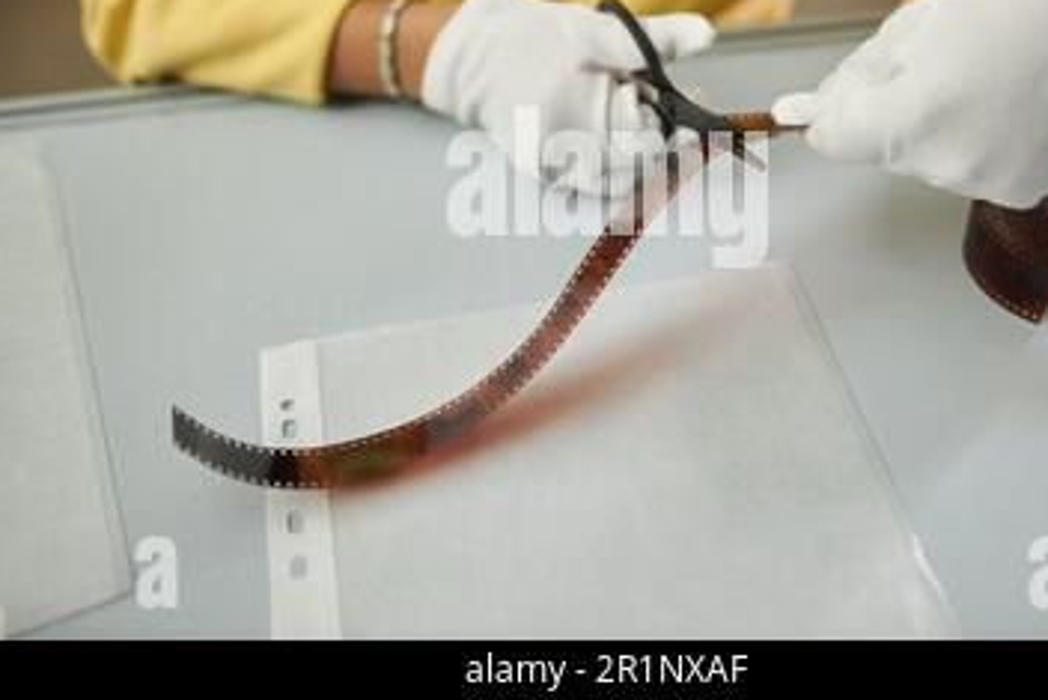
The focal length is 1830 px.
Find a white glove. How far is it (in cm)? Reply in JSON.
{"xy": [992, 72], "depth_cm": 83.2}
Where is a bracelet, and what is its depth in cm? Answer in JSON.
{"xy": [391, 46], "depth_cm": 92.9}
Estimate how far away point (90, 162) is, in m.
0.92
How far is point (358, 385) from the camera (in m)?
0.84
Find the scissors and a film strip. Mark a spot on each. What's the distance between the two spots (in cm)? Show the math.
Scissors: at (677, 99), depth ≈ 88.6 cm
Film strip: at (995, 269), depth ≈ 87.1 cm
Difference across the image ≈ 17.1 cm
Depth difference = 88.6 − 87.1 = 1.5 cm
Total distance = √(difference across the image² + depth difference²) = √(17.1² + 1.5²) = 17.2 cm
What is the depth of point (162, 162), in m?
0.92
